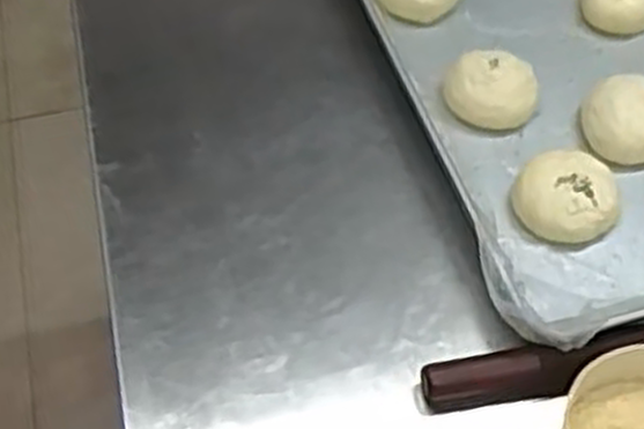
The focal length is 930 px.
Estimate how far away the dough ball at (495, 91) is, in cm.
83.9
